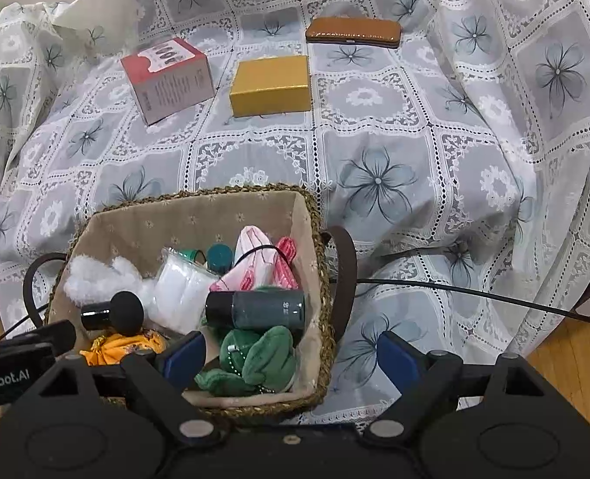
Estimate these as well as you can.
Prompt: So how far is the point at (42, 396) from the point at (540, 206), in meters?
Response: 0.377 m

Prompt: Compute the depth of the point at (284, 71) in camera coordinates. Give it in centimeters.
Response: 33.6 cm

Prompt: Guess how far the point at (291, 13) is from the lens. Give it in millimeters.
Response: 479 mm

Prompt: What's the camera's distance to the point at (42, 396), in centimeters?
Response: 6.0 cm

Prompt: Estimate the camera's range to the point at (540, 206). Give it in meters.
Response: 0.257 m

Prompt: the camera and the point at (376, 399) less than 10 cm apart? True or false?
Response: false

